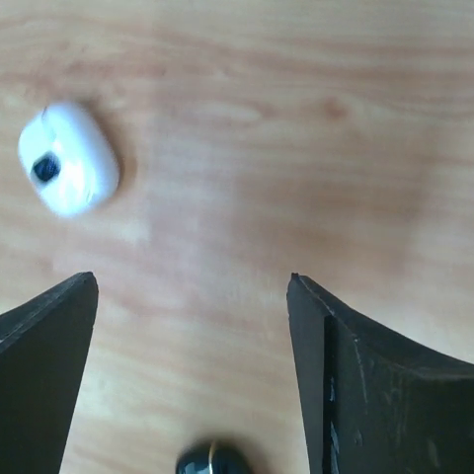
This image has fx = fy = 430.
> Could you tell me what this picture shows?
A close view of a wood-grain surface with a small rounded white object bearing a dark square mark, part of a shiny black object at the bottom edge, and two dark gripper fingers reaching in from the sides.
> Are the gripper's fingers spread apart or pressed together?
The fingers are spread apart.
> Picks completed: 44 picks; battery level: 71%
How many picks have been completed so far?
44 picks have been completed.
> For a two-finger grasp, how wide is the white charging case at column 67, row 162? No need to be exact.
around 44 mm
